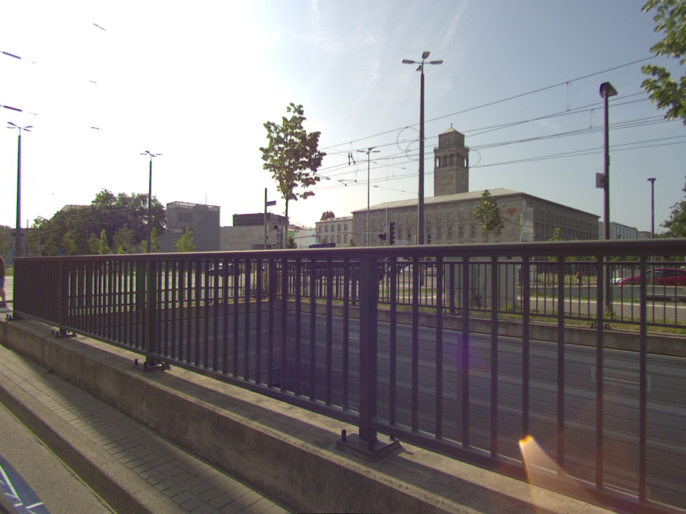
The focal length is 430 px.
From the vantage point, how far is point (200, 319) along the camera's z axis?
933cm

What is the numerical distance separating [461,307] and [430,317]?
6.41ft

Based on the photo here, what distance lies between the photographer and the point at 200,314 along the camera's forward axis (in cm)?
931

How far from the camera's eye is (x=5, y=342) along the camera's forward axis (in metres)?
6.62

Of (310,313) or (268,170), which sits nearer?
(310,313)

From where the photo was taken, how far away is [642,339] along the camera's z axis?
238 inches

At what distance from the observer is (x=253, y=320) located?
10.4 m

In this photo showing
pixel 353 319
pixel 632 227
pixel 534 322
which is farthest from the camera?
pixel 353 319

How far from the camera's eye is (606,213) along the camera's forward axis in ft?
28.1

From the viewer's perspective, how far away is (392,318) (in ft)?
29.0

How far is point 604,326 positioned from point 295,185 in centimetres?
885

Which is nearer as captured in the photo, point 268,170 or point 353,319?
point 353,319

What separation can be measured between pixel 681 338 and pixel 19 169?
51.7 m

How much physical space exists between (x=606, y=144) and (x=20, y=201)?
49542 millimetres

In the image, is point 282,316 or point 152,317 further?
point 282,316

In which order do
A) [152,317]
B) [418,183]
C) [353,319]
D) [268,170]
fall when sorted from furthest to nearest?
[418,183]
[268,170]
[353,319]
[152,317]

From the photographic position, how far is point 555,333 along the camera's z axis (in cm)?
679

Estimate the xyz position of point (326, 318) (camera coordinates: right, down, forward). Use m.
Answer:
(-0.39, 1.40, 10.01)

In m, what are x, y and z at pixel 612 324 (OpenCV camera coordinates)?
(4.79, 1.16, 7.66)

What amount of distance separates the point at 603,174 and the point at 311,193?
747cm

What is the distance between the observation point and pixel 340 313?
32.1 ft

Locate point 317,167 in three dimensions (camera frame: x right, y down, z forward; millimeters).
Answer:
(-743, -2578, 12657)

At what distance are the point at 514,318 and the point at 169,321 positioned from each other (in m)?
7.07
